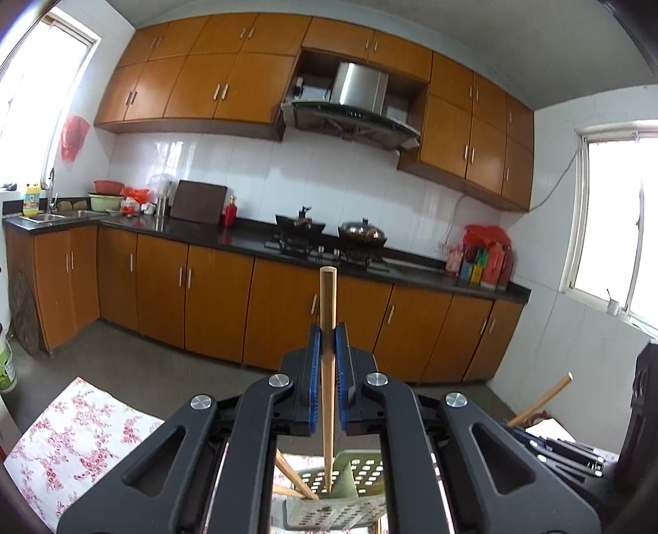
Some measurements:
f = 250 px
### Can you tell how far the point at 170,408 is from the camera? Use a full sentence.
The point at 170,408 appears at a camera distance of 933 mm.

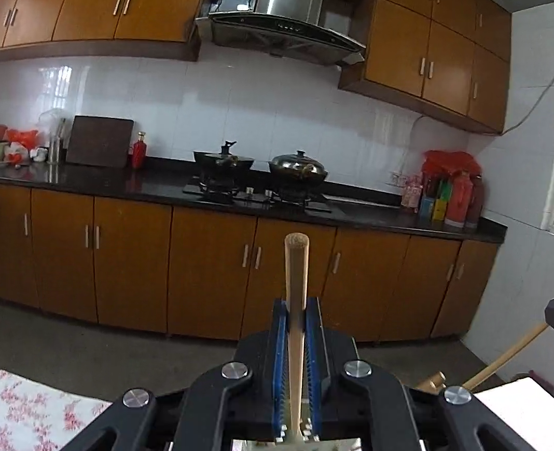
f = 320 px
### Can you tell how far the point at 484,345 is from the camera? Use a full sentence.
The point at 484,345 appears at a camera distance of 1724 mm.

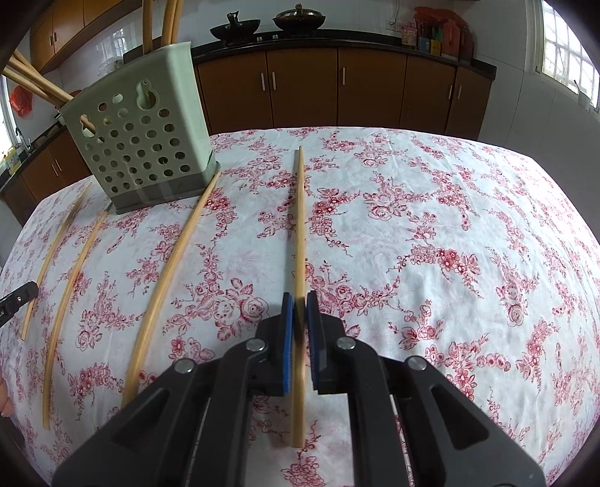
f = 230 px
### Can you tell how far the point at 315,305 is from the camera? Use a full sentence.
The point at 315,305 appears at a camera distance of 104 mm.

